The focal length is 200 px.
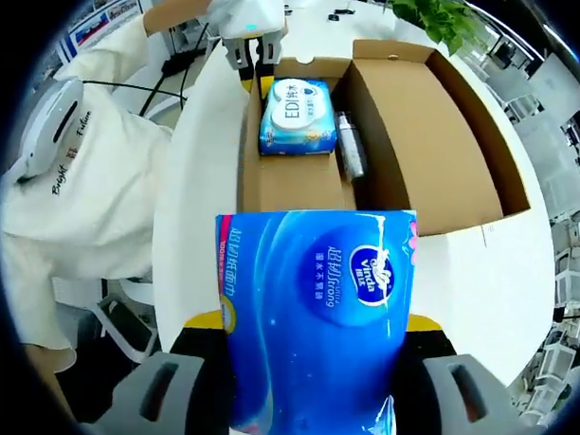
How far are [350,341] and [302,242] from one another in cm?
4.2

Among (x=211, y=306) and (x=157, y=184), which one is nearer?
(x=211, y=306)

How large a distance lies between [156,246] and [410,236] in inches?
12.20

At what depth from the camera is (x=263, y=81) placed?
25.2 cm

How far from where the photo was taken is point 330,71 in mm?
263

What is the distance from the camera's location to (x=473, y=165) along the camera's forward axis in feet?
0.517

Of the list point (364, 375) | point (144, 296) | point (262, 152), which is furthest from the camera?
point (144, 296)

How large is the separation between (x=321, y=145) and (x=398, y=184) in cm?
11.6

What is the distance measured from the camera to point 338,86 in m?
0.296

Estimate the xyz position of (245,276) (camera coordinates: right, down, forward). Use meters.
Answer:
(-0.017, 0.022, 0.073)

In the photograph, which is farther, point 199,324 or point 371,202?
point 371,202

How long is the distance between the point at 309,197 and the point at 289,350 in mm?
218

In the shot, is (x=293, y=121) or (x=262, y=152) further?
(x=262, y=152)

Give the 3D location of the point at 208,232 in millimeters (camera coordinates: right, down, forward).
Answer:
(-111, 20, 255)

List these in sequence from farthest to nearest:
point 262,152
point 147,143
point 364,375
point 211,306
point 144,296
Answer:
point 144,296
point 147,143
point 262,152
point 211,306
point 364,375

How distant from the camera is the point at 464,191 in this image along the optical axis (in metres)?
0.154

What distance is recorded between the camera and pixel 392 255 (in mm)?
66

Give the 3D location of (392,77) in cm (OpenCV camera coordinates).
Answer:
(14.7, -21.2, 21.4)

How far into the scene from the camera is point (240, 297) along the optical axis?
0.072m

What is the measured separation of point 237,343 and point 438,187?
0.215 m

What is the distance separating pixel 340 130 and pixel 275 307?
264 millimetres

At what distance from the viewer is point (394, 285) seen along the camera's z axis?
0.064 m

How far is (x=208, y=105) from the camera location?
0.329 m
